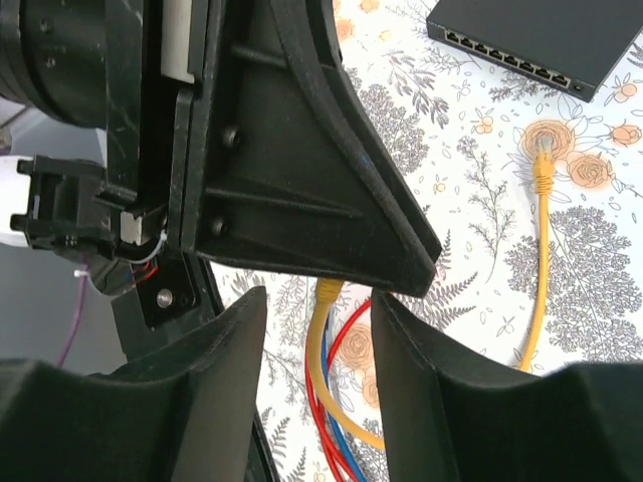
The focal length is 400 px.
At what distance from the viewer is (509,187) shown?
33.2 centimetres

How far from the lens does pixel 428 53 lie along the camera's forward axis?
1.250 feet

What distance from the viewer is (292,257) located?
0.13 meters

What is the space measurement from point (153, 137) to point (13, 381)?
3.49 inches

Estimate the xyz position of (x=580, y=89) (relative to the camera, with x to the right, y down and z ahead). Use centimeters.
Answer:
(21.0, -12.7, 31.7)

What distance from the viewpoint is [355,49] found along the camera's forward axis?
410 mm

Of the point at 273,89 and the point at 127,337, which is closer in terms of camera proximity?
the point at 273,89

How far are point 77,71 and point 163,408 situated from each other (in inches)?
4.07

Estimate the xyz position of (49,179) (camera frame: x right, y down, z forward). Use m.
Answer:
(-0.221, -0.054, 0.316)

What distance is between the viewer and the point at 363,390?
340mm

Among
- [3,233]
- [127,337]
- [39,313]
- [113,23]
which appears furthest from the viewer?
[39,313]

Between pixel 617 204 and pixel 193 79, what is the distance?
330 millimetres

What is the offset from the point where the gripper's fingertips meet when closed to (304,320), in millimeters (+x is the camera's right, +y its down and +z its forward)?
(-14, 51, 221)

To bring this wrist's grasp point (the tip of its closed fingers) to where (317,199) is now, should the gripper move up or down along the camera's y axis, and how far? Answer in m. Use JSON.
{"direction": "up", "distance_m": 0.034}

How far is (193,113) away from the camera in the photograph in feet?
0.35

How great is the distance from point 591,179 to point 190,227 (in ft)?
1.06

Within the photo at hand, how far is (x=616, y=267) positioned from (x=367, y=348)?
203 millimetres

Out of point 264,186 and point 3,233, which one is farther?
point 3,233

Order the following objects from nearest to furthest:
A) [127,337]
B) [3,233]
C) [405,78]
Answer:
[3,233] < [405,78] < [127,337]

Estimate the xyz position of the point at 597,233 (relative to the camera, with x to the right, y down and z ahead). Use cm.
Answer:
(21.4, -0.9, 30.3)

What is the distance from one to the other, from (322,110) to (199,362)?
69mm

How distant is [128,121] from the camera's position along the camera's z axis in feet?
0.34

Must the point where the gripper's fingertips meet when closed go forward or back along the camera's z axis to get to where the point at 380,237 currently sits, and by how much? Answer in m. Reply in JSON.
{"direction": "back", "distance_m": 0.021}

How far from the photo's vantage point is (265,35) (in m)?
0.10

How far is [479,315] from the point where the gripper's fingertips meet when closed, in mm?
218

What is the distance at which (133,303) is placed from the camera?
44.3 centimetres

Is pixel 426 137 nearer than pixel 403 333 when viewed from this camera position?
No
